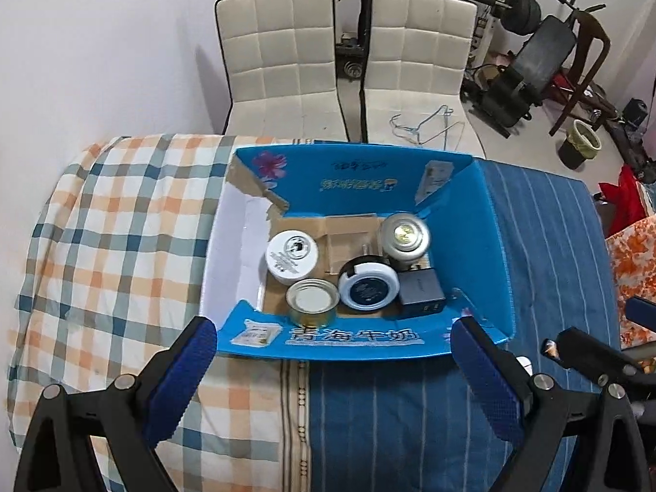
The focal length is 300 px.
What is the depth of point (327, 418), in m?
0.33
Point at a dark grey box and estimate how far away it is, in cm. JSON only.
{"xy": [420, 291], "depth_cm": 36.1}
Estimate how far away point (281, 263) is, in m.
0.38
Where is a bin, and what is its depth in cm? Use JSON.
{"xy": [581, 142], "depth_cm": 126.8}
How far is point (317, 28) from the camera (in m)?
0.83
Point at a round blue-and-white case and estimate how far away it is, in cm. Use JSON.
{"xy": [369, 289], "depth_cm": 36.0}
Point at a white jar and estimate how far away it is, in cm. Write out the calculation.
Location: (292, 255)
Edge pixels: (267, 266), (316, 244)
Size in the image = √((316 − 267)² + (266 − 244)²) = 54 px
Physical size ≈ 7.0 cm
Depth = focal length × physical size / size in the image = 300 × 7.0 / 54 = 38.9 cm
